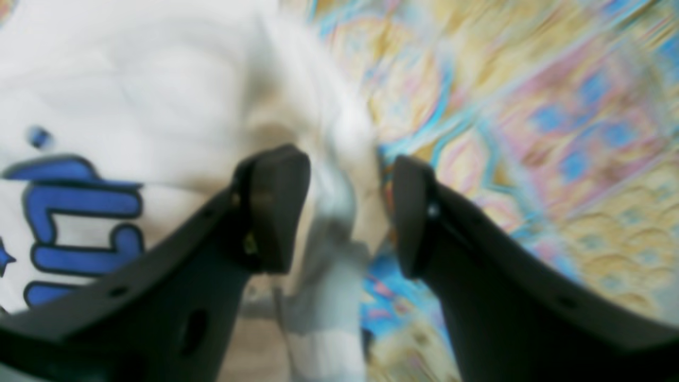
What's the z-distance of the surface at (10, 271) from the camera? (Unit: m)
0.177 metres

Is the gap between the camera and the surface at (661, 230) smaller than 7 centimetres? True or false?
false

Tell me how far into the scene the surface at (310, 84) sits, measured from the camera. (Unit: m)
0.166 metres

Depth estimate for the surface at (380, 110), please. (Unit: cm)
16.7 centimetres

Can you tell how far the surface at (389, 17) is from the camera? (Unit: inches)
6.4 inches

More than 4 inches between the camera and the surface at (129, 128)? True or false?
true

